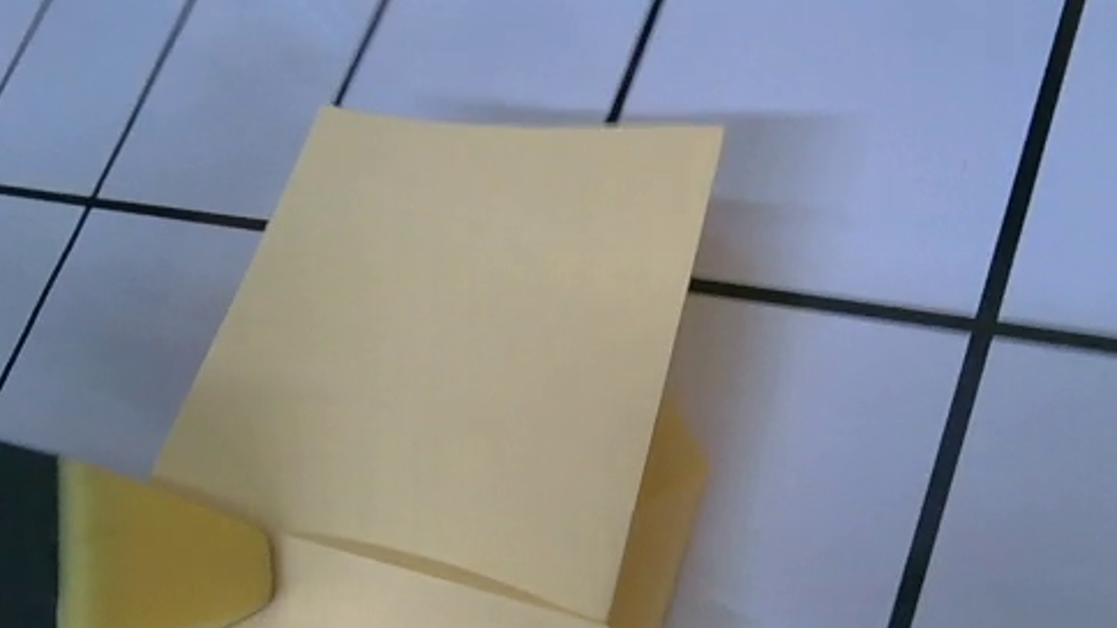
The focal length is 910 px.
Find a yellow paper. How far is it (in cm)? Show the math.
Position in the image: (435, 372)
Edge pixels: (381, 545), (482, 127)
Span in the image = √((482 − 381)² + (545 − 127)²) = 430 px
Actual span ≈ 9.1 cm
Depth = focal length × actual span ÷ span in the image = 910 × 9.1 ÷ 430 = 19.3 cm
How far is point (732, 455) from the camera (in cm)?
18.6
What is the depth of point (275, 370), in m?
0.190
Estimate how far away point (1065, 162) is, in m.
0.177
